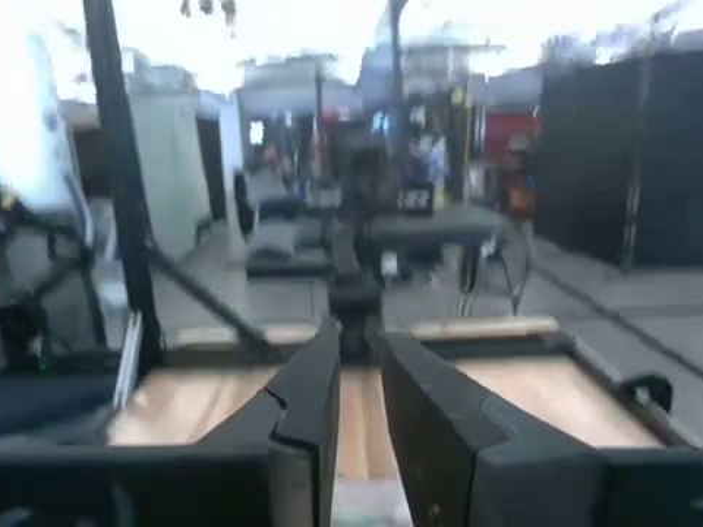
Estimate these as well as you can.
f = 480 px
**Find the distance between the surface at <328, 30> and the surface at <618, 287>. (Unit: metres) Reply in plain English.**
It comes to 3.35 m.

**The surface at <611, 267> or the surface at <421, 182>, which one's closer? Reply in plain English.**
I'd say the surface at <421, 182>.

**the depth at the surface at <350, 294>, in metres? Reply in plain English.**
Close to 0.80 m.

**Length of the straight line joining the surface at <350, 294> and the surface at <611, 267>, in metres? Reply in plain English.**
My estimate is 4.36 m.

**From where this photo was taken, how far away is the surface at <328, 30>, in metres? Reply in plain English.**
4.38 m, roughly.

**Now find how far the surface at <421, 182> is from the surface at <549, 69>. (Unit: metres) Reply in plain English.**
About 4.97 m, straight-line.

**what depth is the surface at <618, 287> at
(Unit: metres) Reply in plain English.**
Maybe 4.01 m.

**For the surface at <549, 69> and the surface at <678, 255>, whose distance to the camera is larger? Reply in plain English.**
The surface at <549, 69>, by depth.

